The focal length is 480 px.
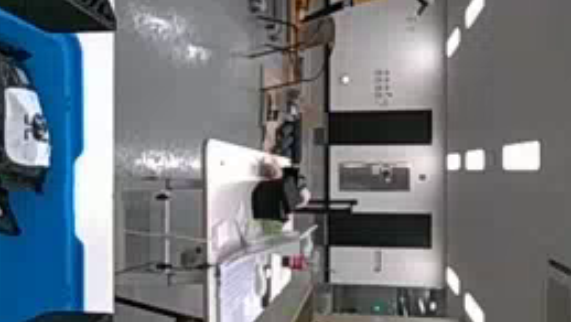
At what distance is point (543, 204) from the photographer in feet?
14.170

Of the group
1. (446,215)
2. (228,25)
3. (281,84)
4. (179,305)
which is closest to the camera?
(179,305)

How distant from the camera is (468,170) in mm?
7458

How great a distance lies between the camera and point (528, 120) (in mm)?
4775

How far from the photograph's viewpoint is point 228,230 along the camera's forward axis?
1367 millimetres

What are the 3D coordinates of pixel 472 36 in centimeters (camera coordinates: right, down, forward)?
(283.1, -188.3, 719.6)

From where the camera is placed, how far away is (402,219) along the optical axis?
9.367 metres

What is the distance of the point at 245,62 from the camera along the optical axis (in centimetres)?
427.4

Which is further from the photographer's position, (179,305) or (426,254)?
(426,254)

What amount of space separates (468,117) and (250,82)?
446.2cm

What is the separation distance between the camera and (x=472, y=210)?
709.9cm

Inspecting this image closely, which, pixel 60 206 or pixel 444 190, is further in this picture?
pixel 444 190

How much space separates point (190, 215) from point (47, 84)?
2.377 m

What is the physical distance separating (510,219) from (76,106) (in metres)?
5.573

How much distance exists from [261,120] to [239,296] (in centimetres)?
333.5

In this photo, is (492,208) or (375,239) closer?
(492,208)

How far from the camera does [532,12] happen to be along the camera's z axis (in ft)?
15.311

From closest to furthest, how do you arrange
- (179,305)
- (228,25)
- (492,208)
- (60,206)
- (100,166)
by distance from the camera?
(60,206)
(100,166)
(179,305)
(228,25)
(492,208)

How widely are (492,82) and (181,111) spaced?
14.966 feet

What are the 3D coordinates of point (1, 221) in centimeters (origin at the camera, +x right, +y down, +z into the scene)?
(-25.0, 5.4, 42.0)

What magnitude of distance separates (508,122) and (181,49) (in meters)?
4.004

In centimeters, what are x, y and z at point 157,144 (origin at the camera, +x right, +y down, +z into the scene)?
(-71.3, -9.1, 267.7)

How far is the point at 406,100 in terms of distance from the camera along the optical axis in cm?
947.3
